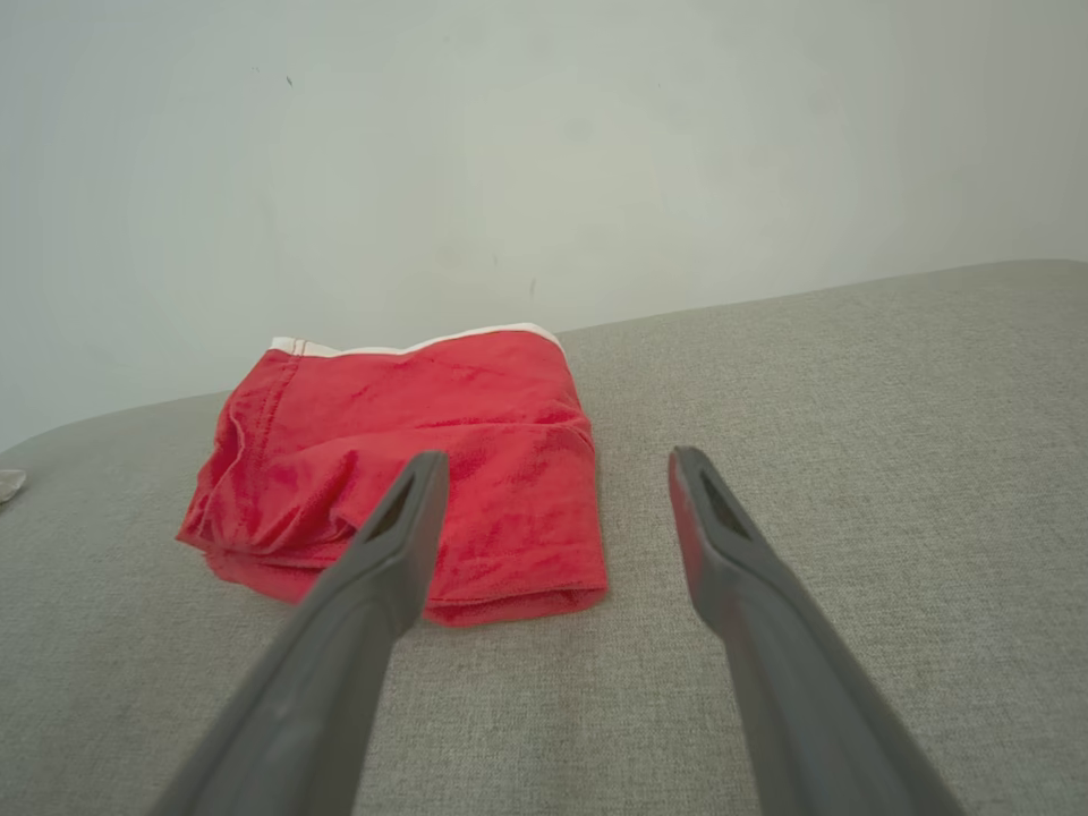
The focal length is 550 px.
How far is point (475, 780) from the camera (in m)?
0.172
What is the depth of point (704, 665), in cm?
18.5
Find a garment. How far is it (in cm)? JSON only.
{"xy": [332, 415], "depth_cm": 26.2}
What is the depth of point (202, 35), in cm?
52.1
